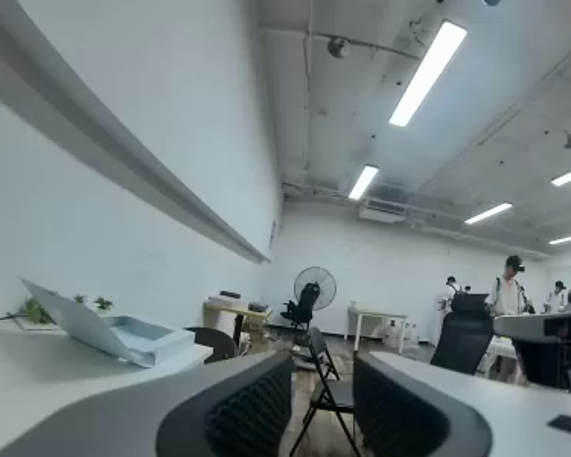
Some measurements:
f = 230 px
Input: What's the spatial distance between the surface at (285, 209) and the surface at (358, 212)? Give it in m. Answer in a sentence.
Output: They're about 1.73 meters apart.
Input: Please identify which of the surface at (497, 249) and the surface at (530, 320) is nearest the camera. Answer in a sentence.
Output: That would be the surface at (530, 320).
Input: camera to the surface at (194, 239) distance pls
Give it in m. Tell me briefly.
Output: Around 1.84 meters.
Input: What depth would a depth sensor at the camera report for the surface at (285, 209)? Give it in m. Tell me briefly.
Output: Close to 5.44 meters.
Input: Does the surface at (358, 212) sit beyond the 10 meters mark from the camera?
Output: nope
